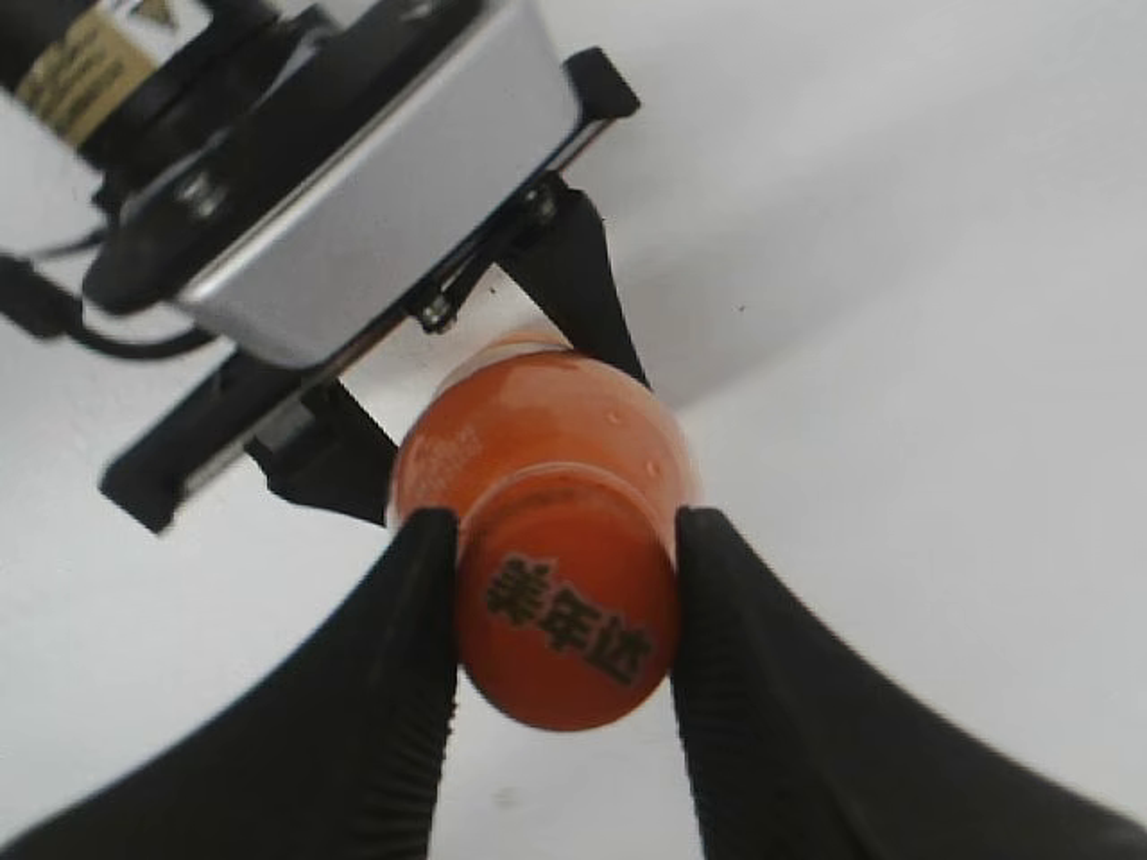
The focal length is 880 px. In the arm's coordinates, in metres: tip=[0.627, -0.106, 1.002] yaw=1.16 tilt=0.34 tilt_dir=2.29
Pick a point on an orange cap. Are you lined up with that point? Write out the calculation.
Orange cap: pixel (565, 620)
Spot straight below the gripper: (569, 582)
Offset right in the picture ≈ -0.003 m
Offset up in the picture ≈ 0.000 m
Picture right, in the arm's axes = (cos(yaw), sin(yaw)) = (cos(1.16), sin(1.16)) = (0.399, 0.917)
Picture up, in the arm's axes = (-sin(yaw), cos(yaw)) = (-0.917, 0.399)
Move = offset right × picture right + offset up × picture up = -0.003 × (0.399, 0.917) + 0.000 × (-0.917, 0.399) = (-0.001, -0.003) m
New position = tip + move = (0.627, -0.106) + (-0.001, -0.003) = (0.626, -0.109) m
Length of the move = √((-0.001)² + (-0.003)²) = 0.003 m
Lined up (within 0.02 m)? 0.003 < 0.02, so yes
